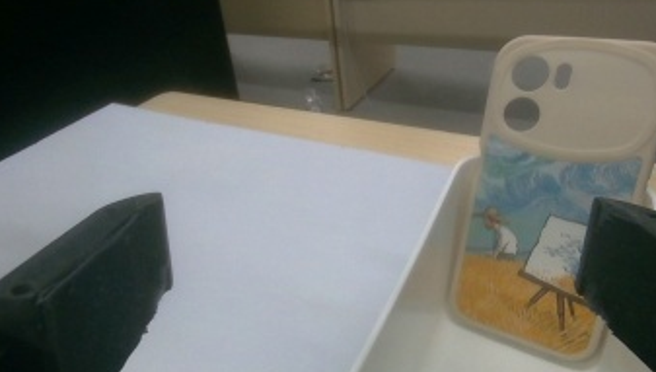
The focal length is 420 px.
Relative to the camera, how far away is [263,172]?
43.9 centimetres

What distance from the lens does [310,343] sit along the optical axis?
0.270 m

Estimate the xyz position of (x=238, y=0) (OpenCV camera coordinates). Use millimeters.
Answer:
(-411, -849, 1925)

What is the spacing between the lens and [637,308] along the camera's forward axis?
75mm

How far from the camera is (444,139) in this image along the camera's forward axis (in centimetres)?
48.5

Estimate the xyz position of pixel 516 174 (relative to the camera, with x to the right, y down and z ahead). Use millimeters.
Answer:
(103, -6, 228)

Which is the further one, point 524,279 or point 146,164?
point 146,164

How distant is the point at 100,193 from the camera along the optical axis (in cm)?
44.1

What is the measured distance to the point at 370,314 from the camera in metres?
0.283

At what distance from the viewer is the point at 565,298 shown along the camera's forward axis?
22.7 cm

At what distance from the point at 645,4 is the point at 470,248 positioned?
1406 millimetres

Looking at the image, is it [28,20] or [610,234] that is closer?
[610,234]

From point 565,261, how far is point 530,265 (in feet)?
0.058

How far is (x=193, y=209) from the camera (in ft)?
1.318

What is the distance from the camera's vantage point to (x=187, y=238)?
36.8cm

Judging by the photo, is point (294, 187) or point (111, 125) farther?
point (111, 125)

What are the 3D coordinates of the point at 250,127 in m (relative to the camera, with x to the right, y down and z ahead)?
(-0.103, -0.078, 0.564)

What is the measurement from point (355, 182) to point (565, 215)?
0.693 ft

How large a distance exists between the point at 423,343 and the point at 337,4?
5.503 ft

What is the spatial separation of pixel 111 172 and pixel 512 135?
420 millimetres

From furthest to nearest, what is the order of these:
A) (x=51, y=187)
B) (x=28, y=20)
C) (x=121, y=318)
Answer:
(x=28, y=20) → (x=51, y=187) → (x=121, y=318)

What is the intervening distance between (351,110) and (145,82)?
90.7 centimetres

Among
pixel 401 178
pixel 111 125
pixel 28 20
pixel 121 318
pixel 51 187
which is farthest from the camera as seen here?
pixel 28 20
